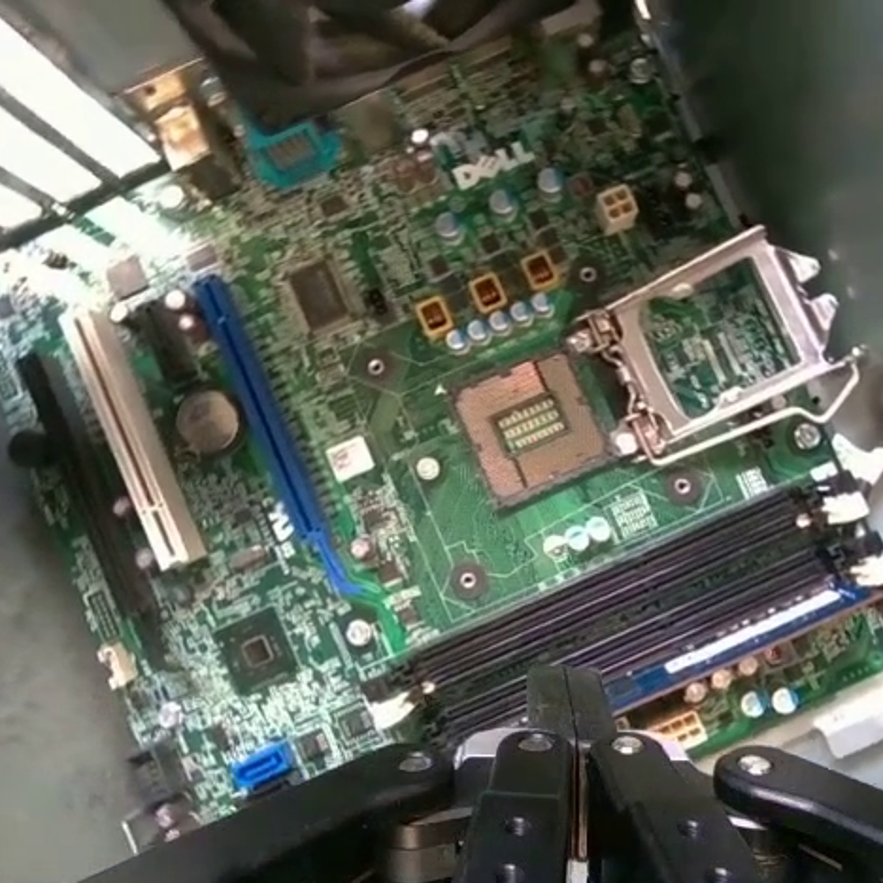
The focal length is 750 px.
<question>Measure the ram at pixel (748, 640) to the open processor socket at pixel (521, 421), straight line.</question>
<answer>9.5 cm</answer>
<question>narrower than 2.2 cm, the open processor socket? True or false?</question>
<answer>false</answer>
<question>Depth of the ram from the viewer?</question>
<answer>20.9 cm</answer>
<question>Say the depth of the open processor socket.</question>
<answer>24.1 cm</answer>
